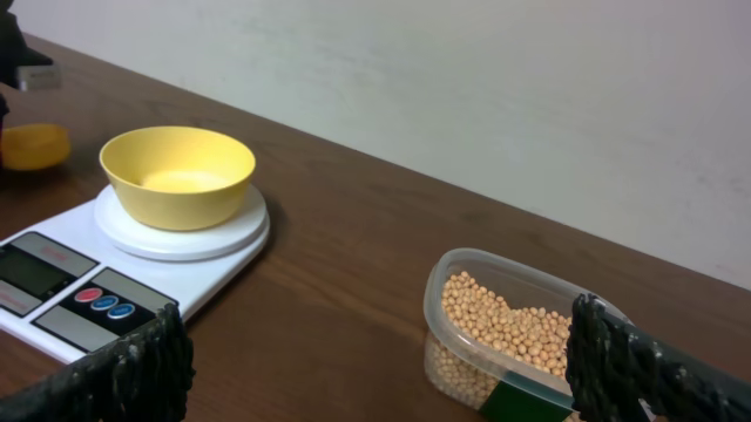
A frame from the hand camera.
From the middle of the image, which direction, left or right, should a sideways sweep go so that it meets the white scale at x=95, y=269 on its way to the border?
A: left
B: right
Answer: A
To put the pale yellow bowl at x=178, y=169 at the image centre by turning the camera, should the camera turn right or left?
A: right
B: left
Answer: B
